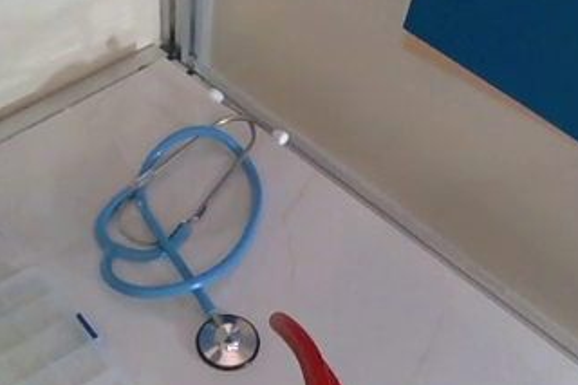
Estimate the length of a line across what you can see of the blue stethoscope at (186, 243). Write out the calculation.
Actual span ≈ 11.6 cm
Opposite edges: (98, 243), (250, 243)
Apparent span = 250 - 98 = 152 px
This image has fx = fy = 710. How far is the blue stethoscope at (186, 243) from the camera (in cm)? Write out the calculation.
Depth = focal length * actual span / apparent span = 710 * 11.6 / 152 = 54.2 cm
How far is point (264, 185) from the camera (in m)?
0.615
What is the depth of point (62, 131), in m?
0.617
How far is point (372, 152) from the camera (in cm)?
67.3
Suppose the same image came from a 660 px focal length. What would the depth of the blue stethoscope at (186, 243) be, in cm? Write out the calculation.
Depth = focal length * actual span / apparent span = 660 * 11.6 / 152 = 50.4 cm
